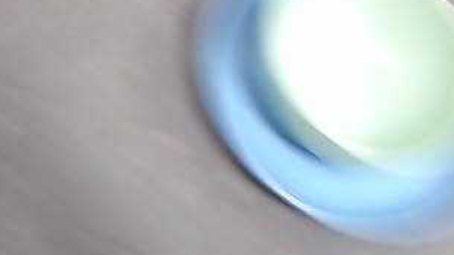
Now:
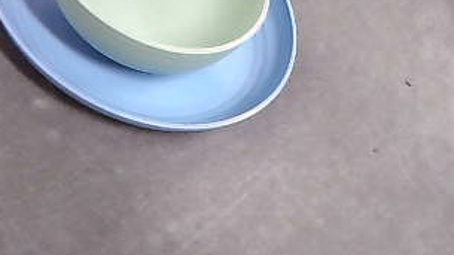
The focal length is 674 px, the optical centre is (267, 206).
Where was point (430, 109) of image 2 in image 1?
out of view
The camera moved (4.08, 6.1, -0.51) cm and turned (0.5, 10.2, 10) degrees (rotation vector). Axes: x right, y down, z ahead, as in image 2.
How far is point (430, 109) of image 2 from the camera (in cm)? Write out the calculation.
Same point in image 1: out of view, so can't triangulate
Depth ≈ 53.5 cm
